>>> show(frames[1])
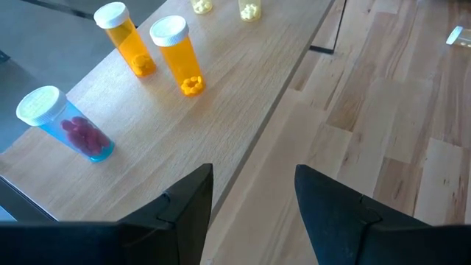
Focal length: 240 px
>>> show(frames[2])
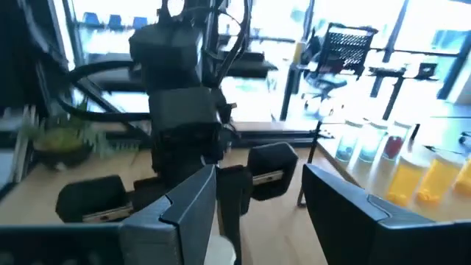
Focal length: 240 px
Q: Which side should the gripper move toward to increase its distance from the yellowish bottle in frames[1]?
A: right
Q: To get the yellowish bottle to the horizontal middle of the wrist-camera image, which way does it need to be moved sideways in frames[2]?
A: left
